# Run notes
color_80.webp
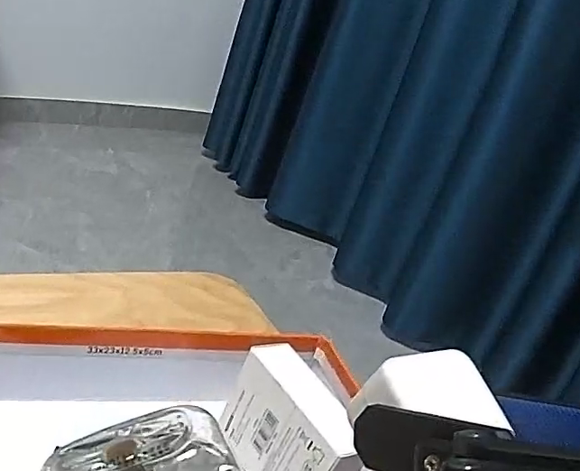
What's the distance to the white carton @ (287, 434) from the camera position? 0.30 m
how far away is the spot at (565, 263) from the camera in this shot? 1.07 m
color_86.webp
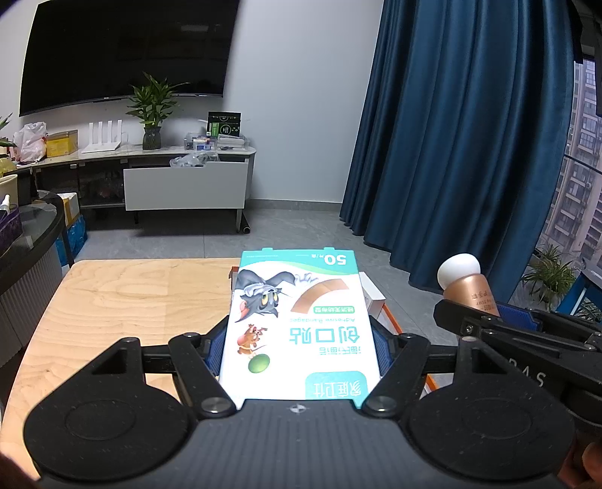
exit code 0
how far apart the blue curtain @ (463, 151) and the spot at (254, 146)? 1.22 m
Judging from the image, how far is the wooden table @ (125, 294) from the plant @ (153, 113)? 1.19 m
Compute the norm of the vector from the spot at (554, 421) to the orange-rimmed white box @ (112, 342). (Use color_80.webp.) 0.21 m
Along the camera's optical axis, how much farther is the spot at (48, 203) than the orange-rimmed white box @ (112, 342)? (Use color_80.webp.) 1.02 m
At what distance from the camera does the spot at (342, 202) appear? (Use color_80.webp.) 1.56 m
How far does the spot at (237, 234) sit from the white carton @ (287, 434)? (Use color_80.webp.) 1.21 m
